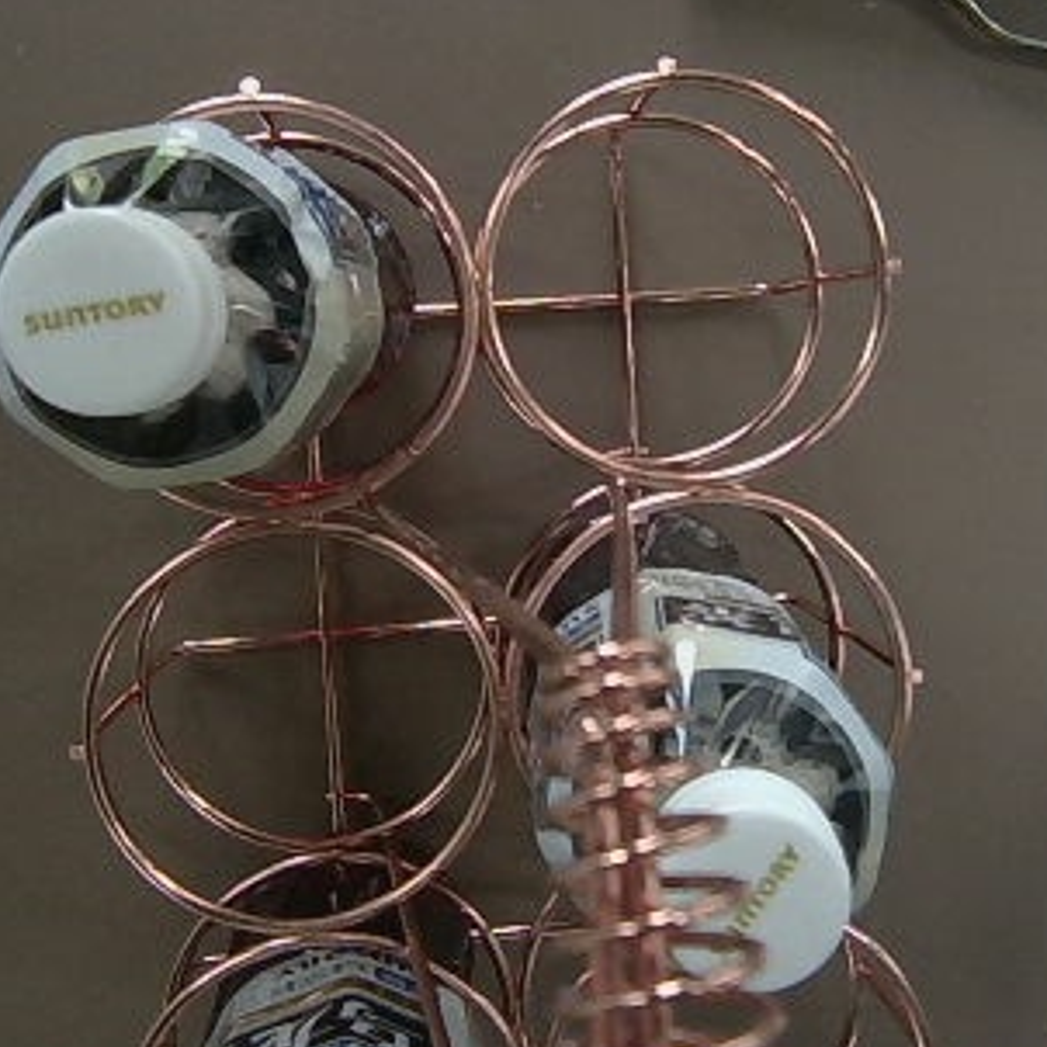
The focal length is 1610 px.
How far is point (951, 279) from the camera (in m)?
0.46
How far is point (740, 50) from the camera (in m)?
0.45
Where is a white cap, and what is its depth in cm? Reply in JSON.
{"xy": [109, 303], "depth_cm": 23.7}
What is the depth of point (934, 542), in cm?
46.4
